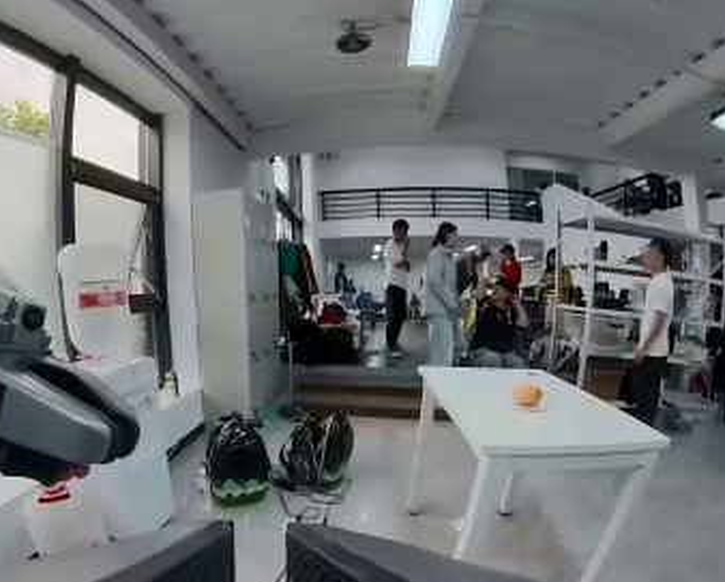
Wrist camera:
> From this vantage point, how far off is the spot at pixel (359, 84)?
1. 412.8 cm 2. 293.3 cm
2.
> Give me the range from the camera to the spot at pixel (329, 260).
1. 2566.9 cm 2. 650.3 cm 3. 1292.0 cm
2.
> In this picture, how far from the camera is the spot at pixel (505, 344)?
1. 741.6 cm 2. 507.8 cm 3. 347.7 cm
3.
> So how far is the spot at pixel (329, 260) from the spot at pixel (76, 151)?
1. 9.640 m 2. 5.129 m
2.
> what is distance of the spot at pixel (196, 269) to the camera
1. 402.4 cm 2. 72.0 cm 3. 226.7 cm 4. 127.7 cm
3.
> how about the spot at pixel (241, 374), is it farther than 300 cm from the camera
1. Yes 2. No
2.
